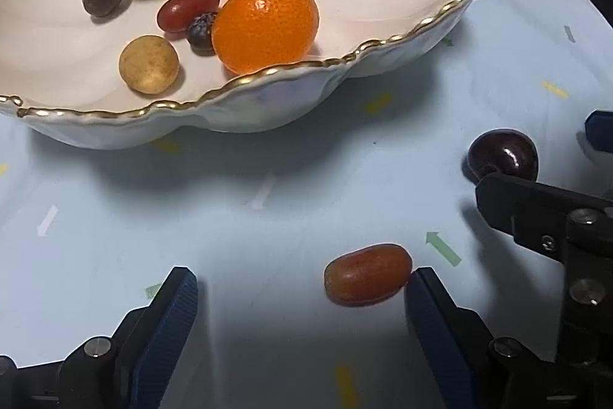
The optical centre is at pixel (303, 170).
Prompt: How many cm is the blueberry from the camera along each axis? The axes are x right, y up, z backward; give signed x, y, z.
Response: -4.6, 6.7, -16.2

